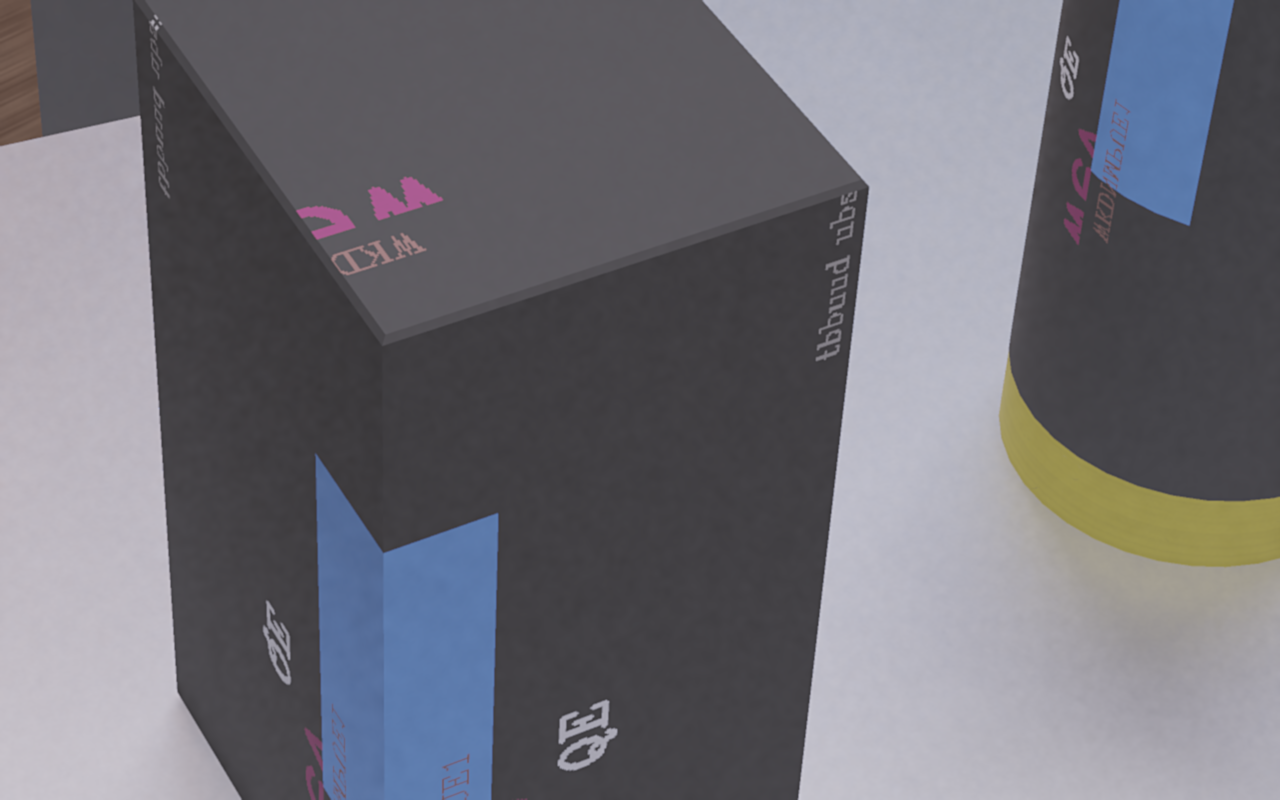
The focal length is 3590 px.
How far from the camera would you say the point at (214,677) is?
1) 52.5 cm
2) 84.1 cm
1)
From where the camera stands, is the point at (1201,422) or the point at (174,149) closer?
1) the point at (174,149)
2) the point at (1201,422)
1)
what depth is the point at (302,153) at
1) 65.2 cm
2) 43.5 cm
2)
